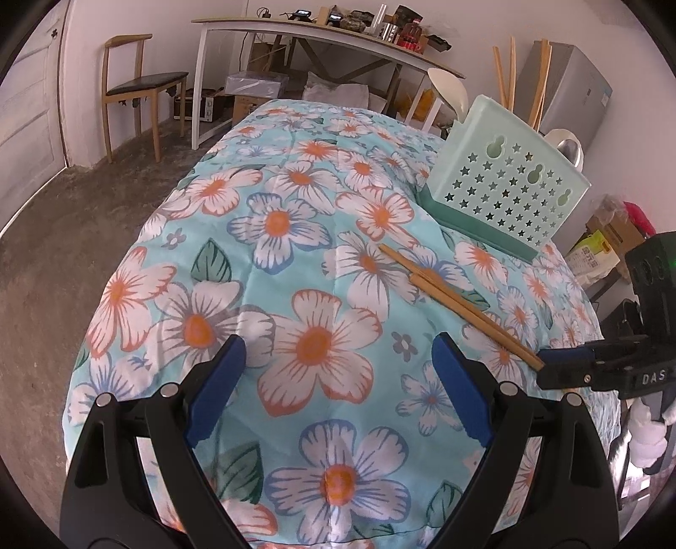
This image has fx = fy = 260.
> Where along the depth axis is the floral cloth at (295, 236), counting from the camera (centimetres)?
16.5 centimetres
> Between the spot at (479, 428) and the spot at (465, 290), which is nearer the lens?
the spot at (479, 428)
> which is nearer, the spot at (316, 311) or the mint green utensil holder at (507, 190)
the spot at (316, 311)
